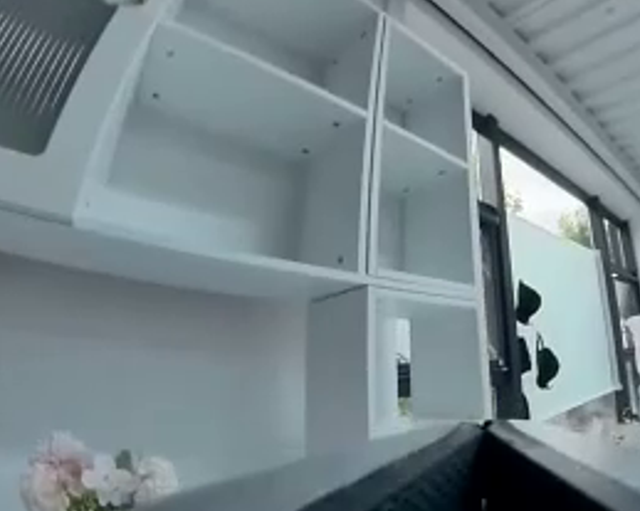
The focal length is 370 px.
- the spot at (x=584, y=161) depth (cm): 224.4
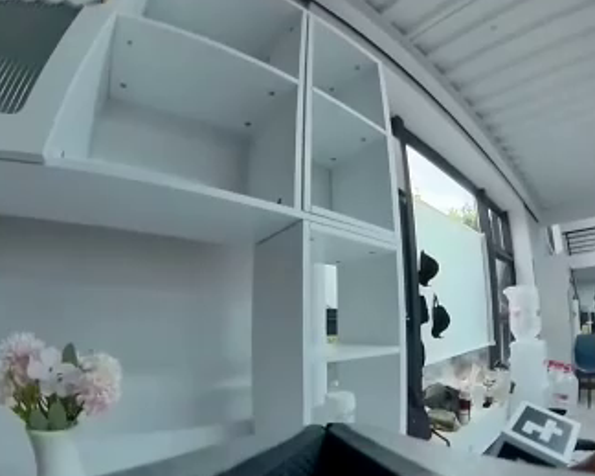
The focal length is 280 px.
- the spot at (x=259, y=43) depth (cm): 78.6
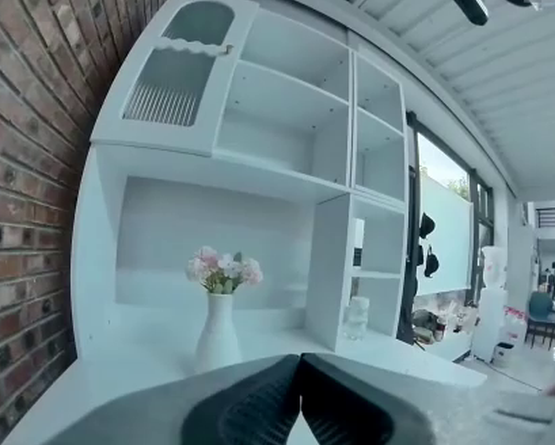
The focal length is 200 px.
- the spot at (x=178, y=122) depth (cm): 45.3
